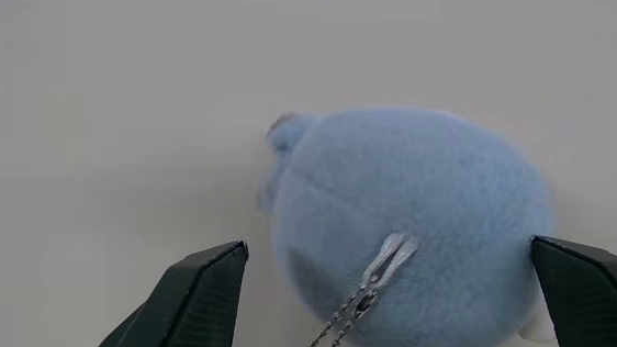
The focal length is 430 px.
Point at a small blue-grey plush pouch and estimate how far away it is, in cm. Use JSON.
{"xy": [407, 228], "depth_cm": 9.7}
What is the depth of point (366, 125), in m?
0.111
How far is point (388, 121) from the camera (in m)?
0.111
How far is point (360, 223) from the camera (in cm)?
9.9
